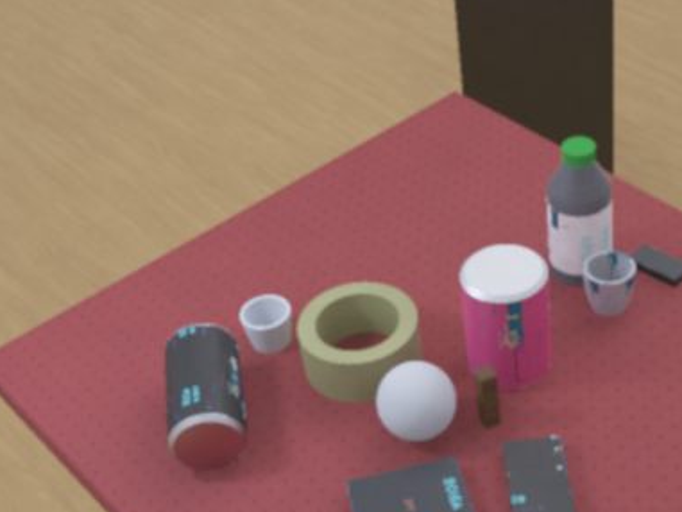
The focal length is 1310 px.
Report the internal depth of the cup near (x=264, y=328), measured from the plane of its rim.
Approx. 3 cm

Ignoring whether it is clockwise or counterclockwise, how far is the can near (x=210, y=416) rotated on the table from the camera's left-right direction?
Approx. 83 degrees

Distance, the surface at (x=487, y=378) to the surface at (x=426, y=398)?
Approx. 5 cm

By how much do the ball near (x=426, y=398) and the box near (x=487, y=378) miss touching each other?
Approx. 2 cm

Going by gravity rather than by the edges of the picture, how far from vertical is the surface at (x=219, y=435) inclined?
Approx. 0 degrees

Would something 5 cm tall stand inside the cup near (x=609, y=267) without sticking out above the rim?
No

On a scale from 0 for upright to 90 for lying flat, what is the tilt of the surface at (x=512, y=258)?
Approx. 90 degrees

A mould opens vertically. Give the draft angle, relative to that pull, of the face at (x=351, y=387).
Approx. 0 degrees

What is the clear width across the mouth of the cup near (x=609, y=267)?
Approx. 4 cm

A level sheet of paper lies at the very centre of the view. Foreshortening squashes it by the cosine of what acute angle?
Approx. 51 degrees

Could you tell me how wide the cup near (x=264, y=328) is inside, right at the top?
Approx. 4 cm

